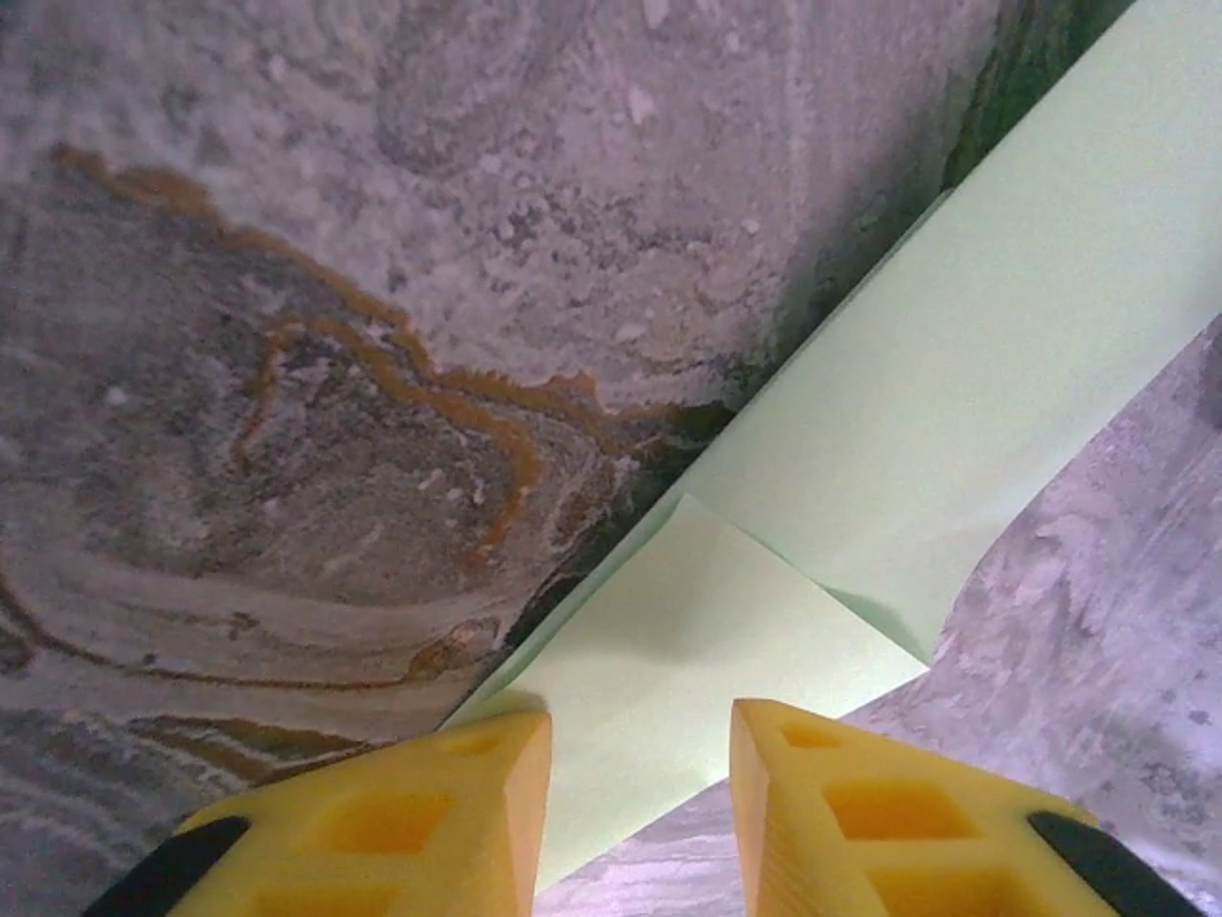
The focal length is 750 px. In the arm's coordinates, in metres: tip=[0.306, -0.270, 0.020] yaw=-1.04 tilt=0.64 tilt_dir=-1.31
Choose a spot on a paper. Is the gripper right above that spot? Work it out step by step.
Paper: pixel (1062, 276)
Where the gripper would land: (606, 711)
Gap right in the picture ~ 0.078 m
Gap up in the picture ~ 0.042 m
Picture right, in the arm's axes = (cos(yaw), sin(yaw)) = (cos(-1.04), sin(-1.04)) = (0.506, -0.862)
Picture up, in the arm's axes = (-sin(yaw), cos(yaw)) = (0.862, 0.506)
Move = gap right * picture right + gap up * picture up = 0.078 * (0.506, -0.862) + 0.042 * (0.862, 0.506) = (0.076, -0.046) m
Target = tip + move = (0.306, -0.270) + (0.076, -0.046) = (0.382, -0.316) m
Distance to move = sqrt(0.076**2 + (-0.046)**2) = 0.089 m
Lined up (within 0.02 m)? 0.089 >= 0.02, so no
